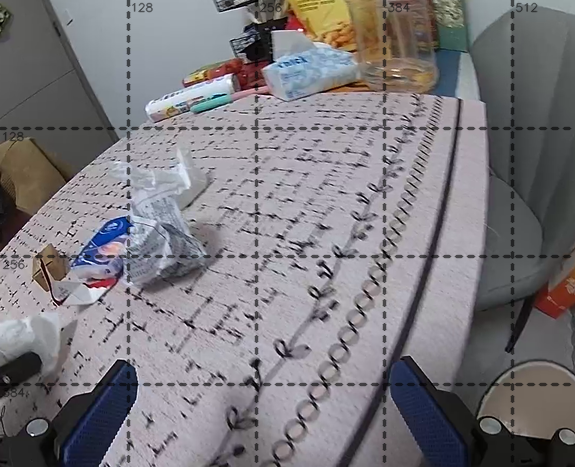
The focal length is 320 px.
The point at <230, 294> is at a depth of 21.2 cm.
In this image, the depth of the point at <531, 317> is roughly 80.9 cm.
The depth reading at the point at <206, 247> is 25.6 cm.
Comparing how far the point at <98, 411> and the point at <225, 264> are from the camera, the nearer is the point at <98, 411>.
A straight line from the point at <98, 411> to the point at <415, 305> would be 16.5 cm long.
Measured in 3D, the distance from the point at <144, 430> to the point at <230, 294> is 10.6 cm.
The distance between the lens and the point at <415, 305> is 17.2 cm.
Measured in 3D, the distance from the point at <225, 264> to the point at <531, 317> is 106.2 cm.
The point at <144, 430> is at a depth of 14.6 cm.
